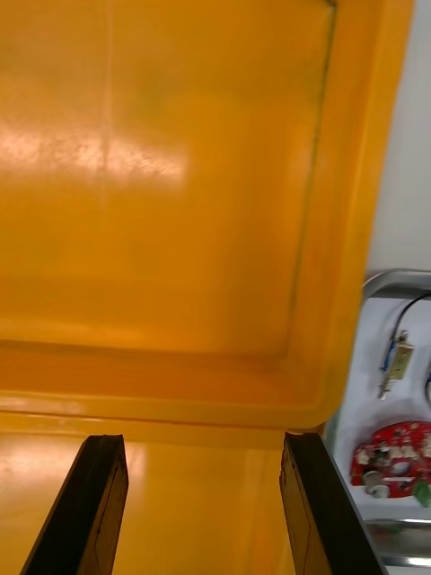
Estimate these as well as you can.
Guess how far the surface at x=274, y=304 is from the lens. Answer: Approx. 28.1 cm
Looking at this photo, what's the depth of the surface at x=170, y=207? Answer: Approx. 26.2 cm
dist the surface at x=382, y=490 to the surface at x=170, y=207? Answer: Approx. 29.4 cm
How far back from the lens is the surface at x=382, y=490? Answer: Approx. 29.6 cm
Is the surface at x=377, y=515 more than 80 cm from where the picture was taken? Answer: No
What distance separates the surface at x=114, y=52 from the camera? Answer: Approx. 23.9 cm
What's the depth of the surface at x=232, y=301 in this frame? Answer: Approx. 27.9 cm
